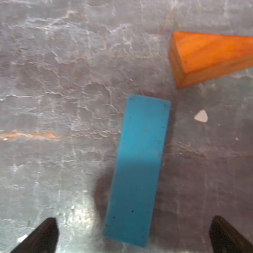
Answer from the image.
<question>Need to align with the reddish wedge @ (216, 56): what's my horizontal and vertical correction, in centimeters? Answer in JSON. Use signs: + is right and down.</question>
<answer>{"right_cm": 4.7, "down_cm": -7.9}</answer>
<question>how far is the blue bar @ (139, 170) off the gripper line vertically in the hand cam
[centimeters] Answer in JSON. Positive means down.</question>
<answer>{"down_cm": -1.6}</answer>
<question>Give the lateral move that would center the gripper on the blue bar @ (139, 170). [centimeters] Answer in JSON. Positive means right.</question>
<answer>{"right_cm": 0.4}</answer>
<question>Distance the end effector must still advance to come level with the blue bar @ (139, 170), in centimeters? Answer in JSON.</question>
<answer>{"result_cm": 2.7}</answer>
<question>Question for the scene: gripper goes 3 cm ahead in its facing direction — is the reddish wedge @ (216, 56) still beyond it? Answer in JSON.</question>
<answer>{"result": true}</answer>
